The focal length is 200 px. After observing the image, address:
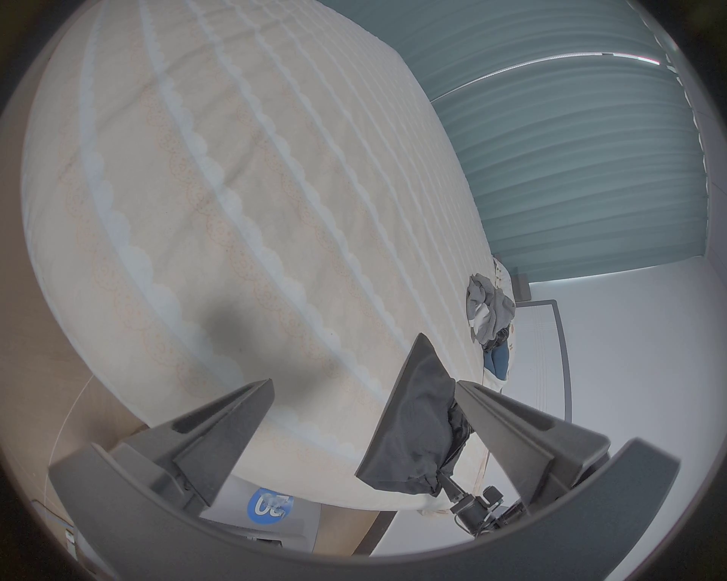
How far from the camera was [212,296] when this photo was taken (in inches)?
4.25

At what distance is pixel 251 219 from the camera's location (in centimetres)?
13.1

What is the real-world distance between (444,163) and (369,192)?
1.945 feet

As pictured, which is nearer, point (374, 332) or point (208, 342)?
point (208, 342)

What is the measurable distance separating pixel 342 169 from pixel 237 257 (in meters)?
0.163

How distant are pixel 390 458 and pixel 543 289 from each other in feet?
6.364

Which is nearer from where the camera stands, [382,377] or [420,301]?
[382,377]

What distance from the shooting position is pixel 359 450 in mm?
181

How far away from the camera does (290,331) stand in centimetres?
14.7

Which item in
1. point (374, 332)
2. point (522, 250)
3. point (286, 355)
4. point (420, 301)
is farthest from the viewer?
point (522, 250)

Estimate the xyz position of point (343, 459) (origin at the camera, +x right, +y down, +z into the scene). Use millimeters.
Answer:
(-20, 176, 165)

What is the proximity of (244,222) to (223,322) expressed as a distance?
0.072 metres

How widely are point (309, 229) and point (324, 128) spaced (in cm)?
14.2

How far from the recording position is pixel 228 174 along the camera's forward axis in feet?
0.385

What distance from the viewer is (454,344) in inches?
16.36

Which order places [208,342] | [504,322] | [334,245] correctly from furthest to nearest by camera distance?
[504,322] > [334,245] > [208,342]

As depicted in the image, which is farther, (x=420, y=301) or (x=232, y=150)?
(x=420, y=301)

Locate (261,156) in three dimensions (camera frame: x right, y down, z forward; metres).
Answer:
(-0.087, -0.115, 0.137)

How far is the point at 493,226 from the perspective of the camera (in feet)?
4.539

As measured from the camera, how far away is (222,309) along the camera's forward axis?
0.367 ft

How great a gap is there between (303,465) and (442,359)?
0.305 metres

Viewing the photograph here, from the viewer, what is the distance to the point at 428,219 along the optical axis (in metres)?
0.378

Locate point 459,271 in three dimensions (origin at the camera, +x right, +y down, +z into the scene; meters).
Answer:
(0.268, -0.053, 0.506)
